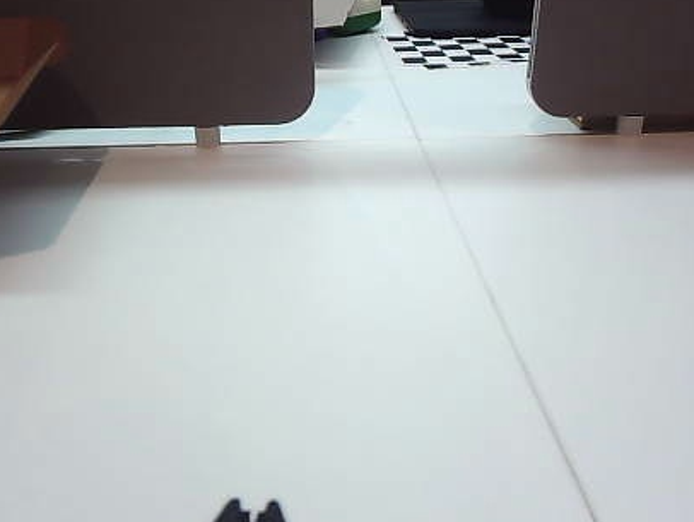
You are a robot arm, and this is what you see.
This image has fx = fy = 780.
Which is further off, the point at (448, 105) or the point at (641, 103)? the point at (448, 105)
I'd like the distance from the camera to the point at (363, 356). ~42.0 cm
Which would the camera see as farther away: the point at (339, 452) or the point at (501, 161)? the point at (501, 161)
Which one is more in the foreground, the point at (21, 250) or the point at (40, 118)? the point at (21, 250)
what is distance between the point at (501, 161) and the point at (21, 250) ~40.1 cm
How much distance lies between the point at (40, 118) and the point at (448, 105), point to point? ~41.8 cm
